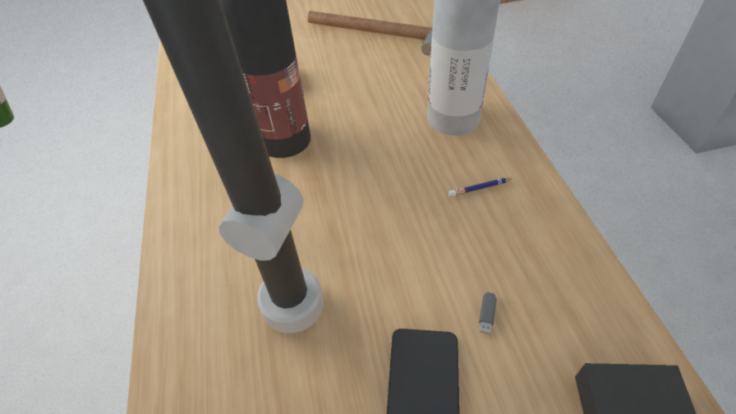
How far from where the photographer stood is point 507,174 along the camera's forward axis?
72.2 centimetres

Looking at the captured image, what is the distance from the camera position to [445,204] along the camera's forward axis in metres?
0.69

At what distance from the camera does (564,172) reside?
66.67 inches

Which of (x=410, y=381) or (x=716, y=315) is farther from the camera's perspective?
(x=716, y=315)

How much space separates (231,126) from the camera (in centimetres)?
35.1

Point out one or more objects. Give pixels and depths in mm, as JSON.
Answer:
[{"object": "plug", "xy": [487, 312], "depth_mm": 568}, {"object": "pencil", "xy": [478, 186], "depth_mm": 699}, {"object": "hammer", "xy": [374, 27], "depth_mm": 977}]

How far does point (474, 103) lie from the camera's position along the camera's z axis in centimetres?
74.2

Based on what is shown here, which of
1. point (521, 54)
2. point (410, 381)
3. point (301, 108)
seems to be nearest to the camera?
point (410, 381)

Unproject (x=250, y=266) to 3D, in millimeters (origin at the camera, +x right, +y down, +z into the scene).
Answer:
(-156, 79, 637)

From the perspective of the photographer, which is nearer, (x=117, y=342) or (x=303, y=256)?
(x=303, y=256)

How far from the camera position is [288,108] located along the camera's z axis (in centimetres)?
70.2

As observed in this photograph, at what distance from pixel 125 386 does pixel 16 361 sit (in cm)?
34.3

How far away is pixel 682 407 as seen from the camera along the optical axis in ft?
1.52

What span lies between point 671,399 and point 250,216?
1.441 feet

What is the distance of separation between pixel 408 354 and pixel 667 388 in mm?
259

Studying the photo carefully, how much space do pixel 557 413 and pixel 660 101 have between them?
5.686 feet

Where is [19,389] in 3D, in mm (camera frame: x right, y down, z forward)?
(-930, 487, 1282)

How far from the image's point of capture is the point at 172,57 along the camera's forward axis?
1.016 feet
